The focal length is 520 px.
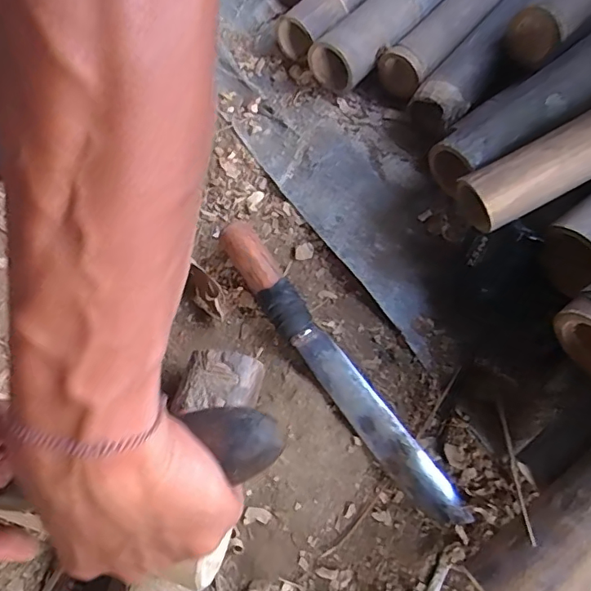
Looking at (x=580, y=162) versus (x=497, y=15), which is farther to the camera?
(x=497, y=15)

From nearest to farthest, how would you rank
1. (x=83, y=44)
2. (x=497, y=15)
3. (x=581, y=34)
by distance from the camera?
(x=83, y=44) < (x=581, y=34) < (x=497, y=15)

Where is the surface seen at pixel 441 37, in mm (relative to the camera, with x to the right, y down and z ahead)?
(170, -302, 607)

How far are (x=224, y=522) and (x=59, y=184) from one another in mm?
155

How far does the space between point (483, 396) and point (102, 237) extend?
0.41 meters

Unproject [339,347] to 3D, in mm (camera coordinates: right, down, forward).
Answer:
(42, 50, 502)

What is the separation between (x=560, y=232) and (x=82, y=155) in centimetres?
40.3

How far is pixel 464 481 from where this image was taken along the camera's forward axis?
0.46m

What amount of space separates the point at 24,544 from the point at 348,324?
1.056 feet

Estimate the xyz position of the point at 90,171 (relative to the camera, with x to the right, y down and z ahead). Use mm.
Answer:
(-60, -36, 153)

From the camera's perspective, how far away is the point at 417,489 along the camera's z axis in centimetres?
45.4

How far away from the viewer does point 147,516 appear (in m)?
0.20

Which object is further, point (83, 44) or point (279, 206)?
point (279, 206)

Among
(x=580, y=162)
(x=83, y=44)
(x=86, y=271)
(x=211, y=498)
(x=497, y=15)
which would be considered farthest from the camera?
(x=497, y=15)

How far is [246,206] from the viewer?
1.898ft

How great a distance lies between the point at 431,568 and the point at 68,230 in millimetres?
419

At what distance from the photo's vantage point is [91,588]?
429 mm

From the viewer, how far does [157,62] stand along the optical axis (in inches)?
5.81

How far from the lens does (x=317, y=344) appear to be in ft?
1.64

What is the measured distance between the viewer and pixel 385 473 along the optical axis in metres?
0.46

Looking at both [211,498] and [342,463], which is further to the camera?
[342,463]

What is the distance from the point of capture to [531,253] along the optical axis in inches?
18.00

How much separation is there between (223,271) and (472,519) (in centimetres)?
33.3
